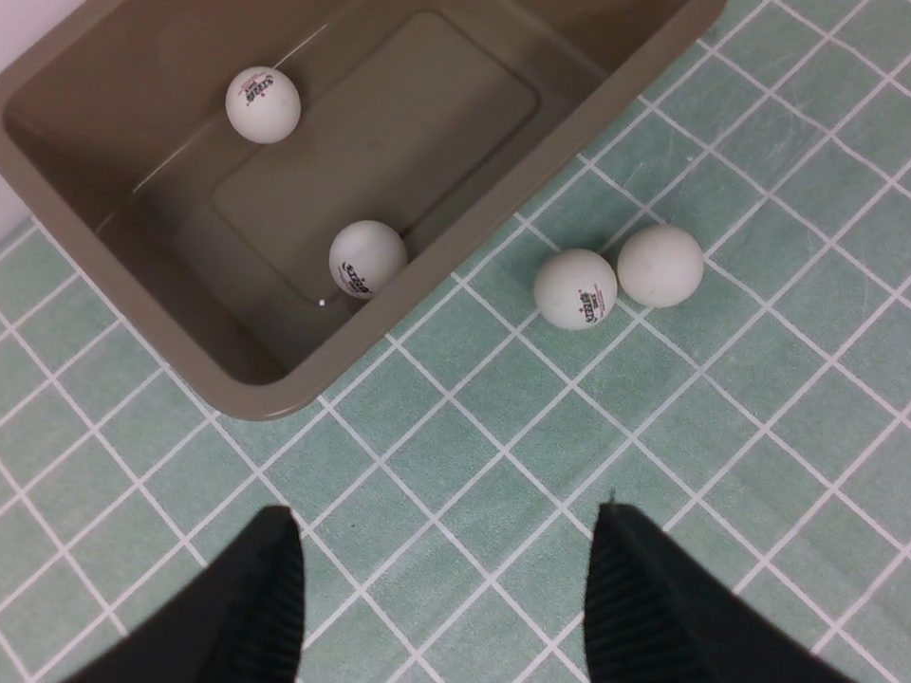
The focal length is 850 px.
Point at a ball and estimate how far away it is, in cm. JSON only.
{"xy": [574, 283], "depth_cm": 40.6}
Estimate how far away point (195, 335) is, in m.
0.367
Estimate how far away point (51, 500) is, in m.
0.440
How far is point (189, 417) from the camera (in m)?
0.446
